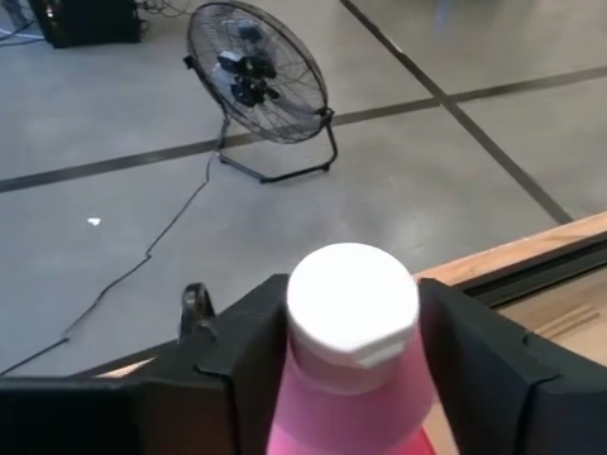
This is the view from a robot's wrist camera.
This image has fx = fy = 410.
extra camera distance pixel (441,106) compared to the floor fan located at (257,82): 0.58 meters.
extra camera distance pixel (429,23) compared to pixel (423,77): 0.47 meters.
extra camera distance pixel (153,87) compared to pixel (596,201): 0.47 meters.
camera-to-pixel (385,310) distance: 0.08 meters.
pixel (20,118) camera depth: 1.84 meters.
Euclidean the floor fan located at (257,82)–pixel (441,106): 1.01 meters.
